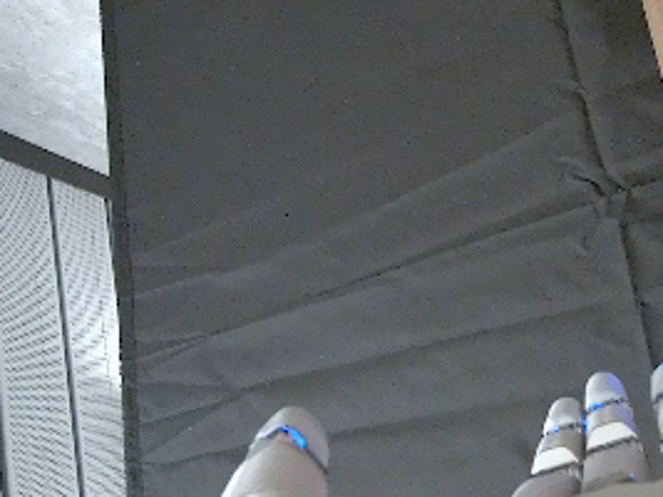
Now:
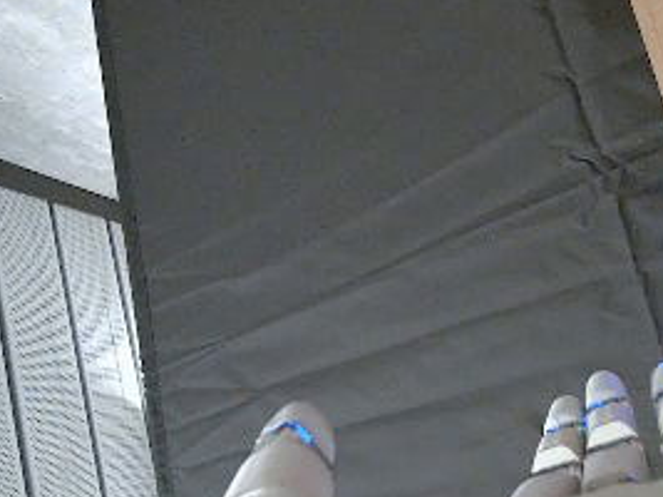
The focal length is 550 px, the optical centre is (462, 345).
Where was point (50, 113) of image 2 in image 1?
[53, 86]
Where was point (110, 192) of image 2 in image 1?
[106, 172]
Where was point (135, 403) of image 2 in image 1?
[117, 393]
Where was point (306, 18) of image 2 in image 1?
[314, 11]
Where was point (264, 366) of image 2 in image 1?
[245, 366]
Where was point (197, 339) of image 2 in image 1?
[178, 331]
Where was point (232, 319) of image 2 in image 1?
[215, 314]
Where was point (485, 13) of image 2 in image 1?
[497, 20]
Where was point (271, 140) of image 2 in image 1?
[269, 133]
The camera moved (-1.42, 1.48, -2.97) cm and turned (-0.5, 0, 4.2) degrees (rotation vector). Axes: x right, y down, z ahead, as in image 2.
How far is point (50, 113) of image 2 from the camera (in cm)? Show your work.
In image 1: (53, 86)
Lens distortion: small, but non-square pixels can throw off triangulation
Depth ≈ 140.2 cm
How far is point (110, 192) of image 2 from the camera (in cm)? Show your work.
In image 1: (106, 172)
Lens distortion: small, but non-square pixels can throw off triangulation
Depth ≈ 181.4 cm
